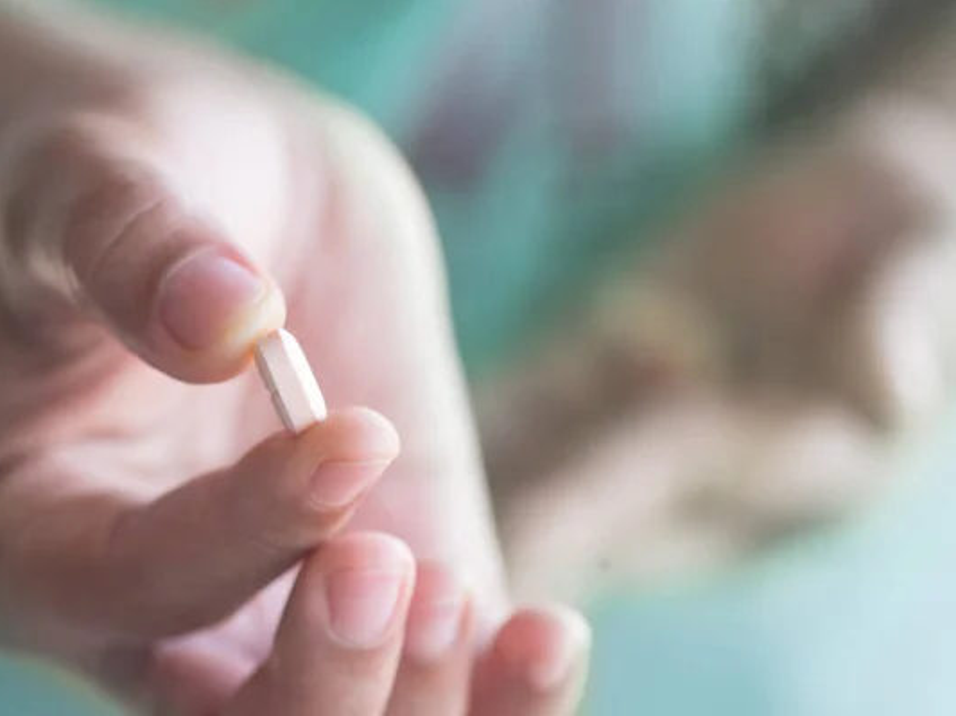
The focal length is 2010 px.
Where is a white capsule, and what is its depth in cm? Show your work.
Pixel: (289, 381)
Edges: (269, 334), (309, 426)
Size in the image = sqrt((309 - 269)^2 + (426 - 334)^2) = 100 px
Real size: about 1.4 cm
Distance from the camera = focal length * real size / size in the image = 2010 * 1.4 / 100 = 28.1 cm
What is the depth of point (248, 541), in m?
0.298
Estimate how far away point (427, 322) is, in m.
0.421
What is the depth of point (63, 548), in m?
0.342
